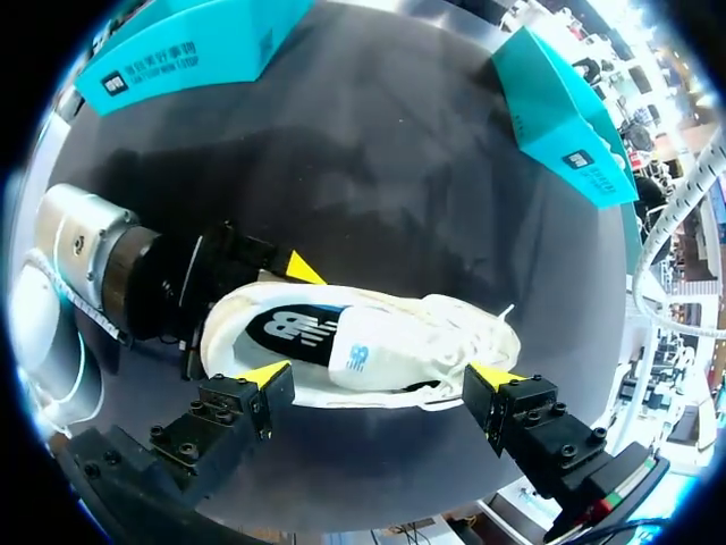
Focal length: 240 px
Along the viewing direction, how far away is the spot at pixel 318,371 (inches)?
About 7.0 in.
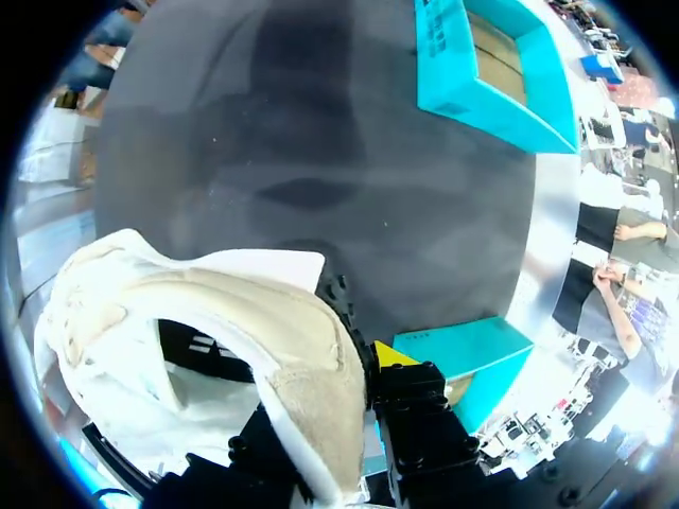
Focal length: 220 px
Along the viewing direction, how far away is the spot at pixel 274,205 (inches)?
About 11.7 in.
